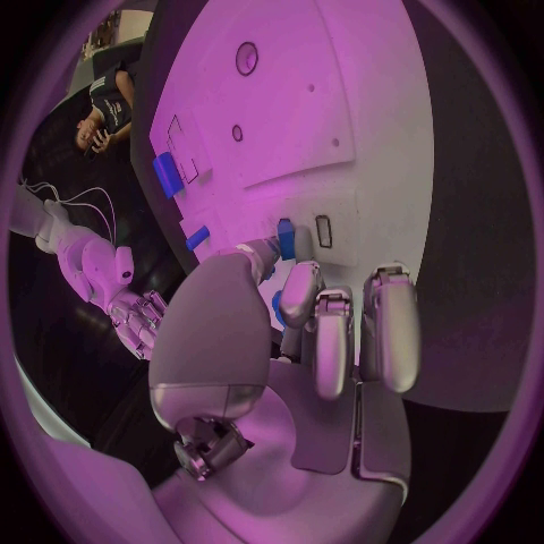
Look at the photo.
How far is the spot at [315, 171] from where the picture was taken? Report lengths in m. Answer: 0.103 metres
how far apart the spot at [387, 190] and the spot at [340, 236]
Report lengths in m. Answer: 0.045 metres
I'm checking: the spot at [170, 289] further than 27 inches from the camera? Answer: Yep
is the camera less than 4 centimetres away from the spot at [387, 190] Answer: Nope
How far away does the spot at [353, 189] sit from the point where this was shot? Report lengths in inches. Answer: 3.7 inches
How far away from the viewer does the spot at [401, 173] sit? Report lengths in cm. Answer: 6.8 centimetres
